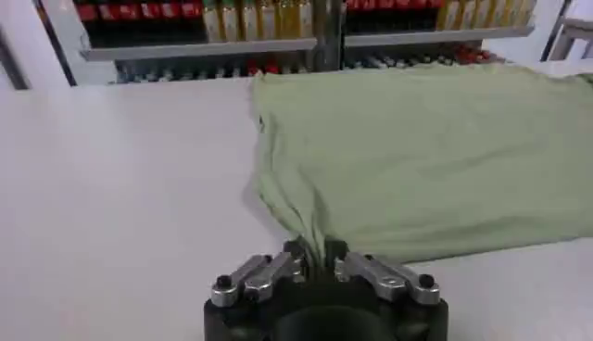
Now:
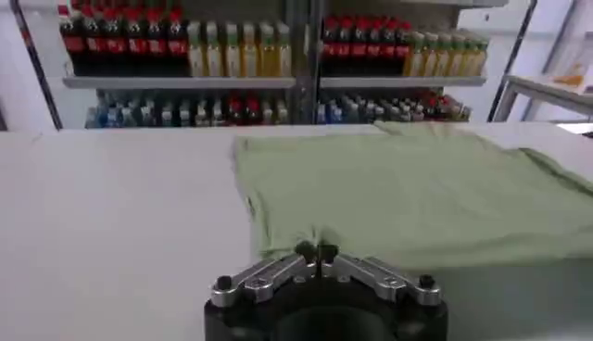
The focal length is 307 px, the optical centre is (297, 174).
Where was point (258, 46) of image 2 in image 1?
[275, 4]
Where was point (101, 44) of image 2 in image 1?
[113, 10]
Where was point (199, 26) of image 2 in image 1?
out of view
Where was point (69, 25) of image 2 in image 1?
out of view
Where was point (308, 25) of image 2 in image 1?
out of view
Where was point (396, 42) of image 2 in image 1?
out of view
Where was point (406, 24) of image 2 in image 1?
out of view
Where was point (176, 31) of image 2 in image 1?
out of view
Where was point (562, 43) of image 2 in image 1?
out of view
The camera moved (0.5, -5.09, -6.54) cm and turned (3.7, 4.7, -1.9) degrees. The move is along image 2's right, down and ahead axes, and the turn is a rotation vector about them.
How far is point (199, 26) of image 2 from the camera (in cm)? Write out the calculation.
Same point in image 1: out of view, so can't triangulate
Depth by eye ≈ 121.3 cm
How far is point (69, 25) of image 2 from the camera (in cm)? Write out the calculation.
Same point in image 1: out of view, so can't triangulate
Depth by eye ≈ 109.3 cm
